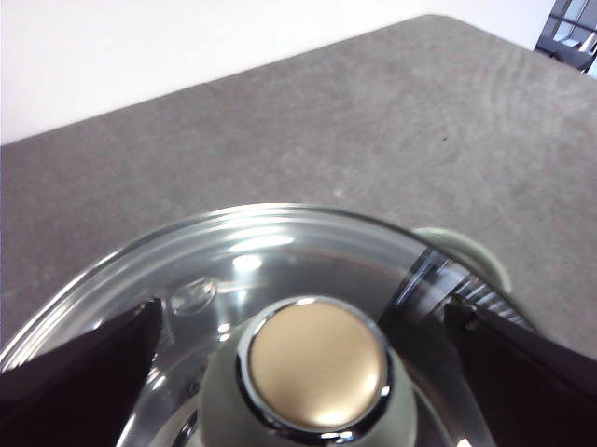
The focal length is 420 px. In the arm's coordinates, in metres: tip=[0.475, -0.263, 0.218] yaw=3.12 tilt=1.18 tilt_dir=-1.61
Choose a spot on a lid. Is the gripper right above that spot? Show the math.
Lid: pixel (222, 264)
Where the gripper would land: (303, 325)
Error right in the picture ≈ -0.042 m
Error up in the picture ≈ 0.075 m
Picture right, in the arm's axes = (cos(yaw), sin(yaw)) = (cos(3.12), sin(3.12)) = (-1.000, 0.022)
Picture up, in the arm's axes = (-sin(yaw), cos(yaw)) = (-0.022, -1.000)
Move = error right · picture right + error up · picture up = -0.042 · (-1.000, 0.022) + 0.075 · (-0.022, -1.000) = (0.040, -0.076) m
Target = tip + move = (0.475, -0.263) + (0.040, -0.076) = (0.515, -0.339) m
Length of the move = √(0.040² + (-0.076)²) = 0.086 m
Lined up (within 0.02 m)? 0.086 ≥ 0.02, so no
